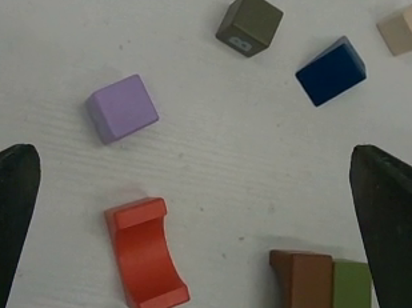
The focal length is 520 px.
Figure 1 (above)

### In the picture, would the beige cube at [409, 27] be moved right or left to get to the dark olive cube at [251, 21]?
left

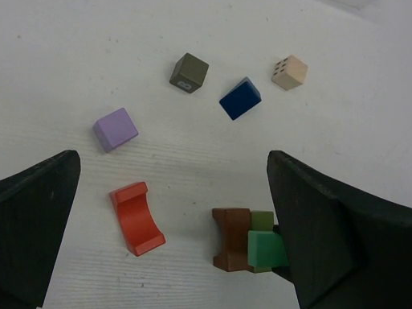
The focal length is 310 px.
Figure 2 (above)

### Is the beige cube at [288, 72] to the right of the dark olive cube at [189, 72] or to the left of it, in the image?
right

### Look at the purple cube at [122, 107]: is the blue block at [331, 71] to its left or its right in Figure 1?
right

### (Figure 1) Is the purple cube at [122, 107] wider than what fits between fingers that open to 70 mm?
no

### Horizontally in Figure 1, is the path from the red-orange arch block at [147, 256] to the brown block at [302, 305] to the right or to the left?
right

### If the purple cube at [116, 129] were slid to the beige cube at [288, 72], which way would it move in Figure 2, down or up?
up

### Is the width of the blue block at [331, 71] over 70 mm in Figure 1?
no

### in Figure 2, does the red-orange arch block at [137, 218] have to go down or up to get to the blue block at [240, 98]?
up

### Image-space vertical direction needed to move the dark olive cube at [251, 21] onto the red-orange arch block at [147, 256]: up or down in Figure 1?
down

